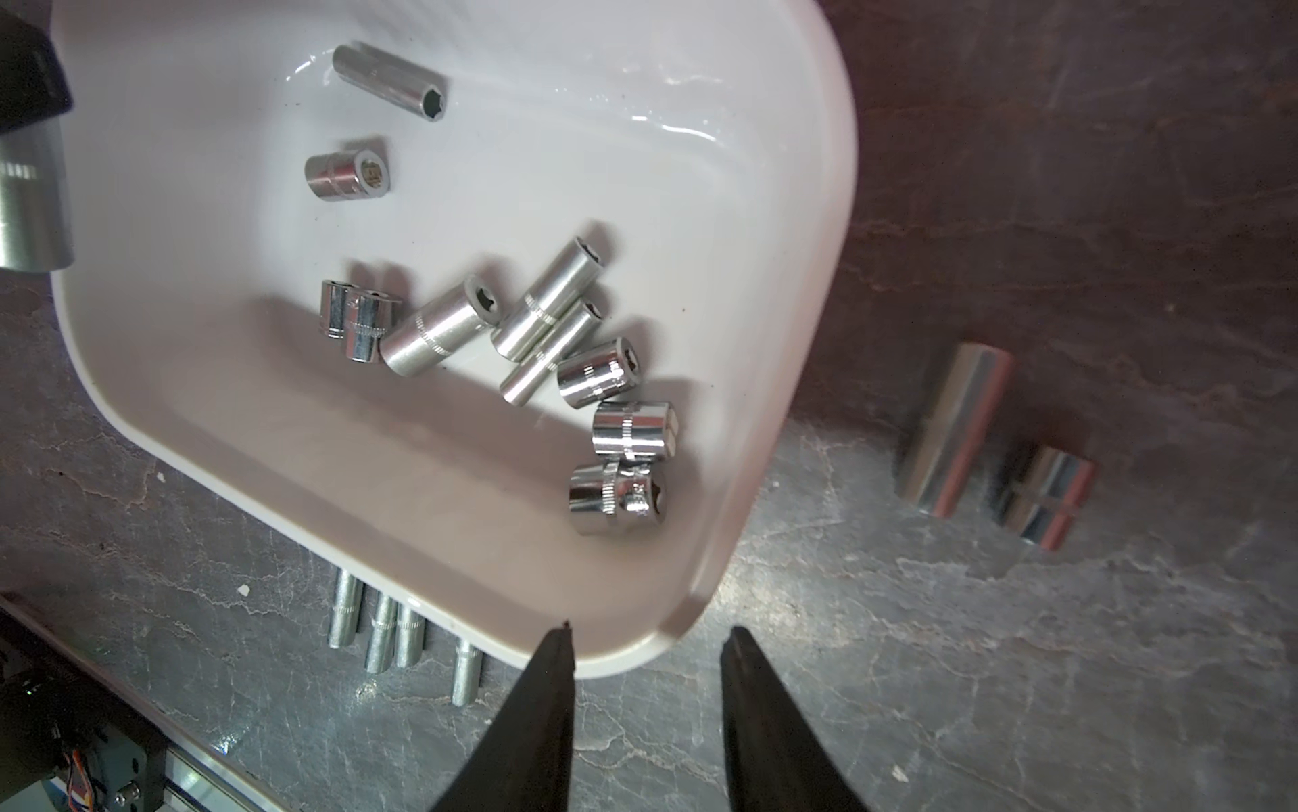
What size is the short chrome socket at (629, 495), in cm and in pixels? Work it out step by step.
True size ≈ 3.4 cm
Edge pixels: (569, 500), (663, 493)
Size in pixels = √((663 - 569)² + (500 - 493)²) = 94 px
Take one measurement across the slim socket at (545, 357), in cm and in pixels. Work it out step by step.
True size ≈ 5.0 cm
Edge pixels: (506, 400), (594, 306)
Size in pixels = √((594 - 506)² + (400 - 306)²) = 129 px
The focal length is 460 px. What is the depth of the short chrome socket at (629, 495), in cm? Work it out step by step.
Distance = focal length × true size / size in pixels = 460 × 3.4 / 94 = 16.6 cm
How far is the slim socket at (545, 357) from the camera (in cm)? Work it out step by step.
Distance = focal length × true size / size in pixels = 460 × 5.0 / 129 = 17.8 cm
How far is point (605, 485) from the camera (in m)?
0.162
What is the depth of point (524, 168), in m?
0.172
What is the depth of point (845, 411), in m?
0.152
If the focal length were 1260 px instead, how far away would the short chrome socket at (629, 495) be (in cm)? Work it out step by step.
Distance = focal length × true size / size in pixels = 1260 × 3.4 / 94 = 45.6 cm
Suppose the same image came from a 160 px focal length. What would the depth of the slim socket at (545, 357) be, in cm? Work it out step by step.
Distance = focal length × true size / size in pixels = 160 × 5.0 / 129 = 6.2 cm
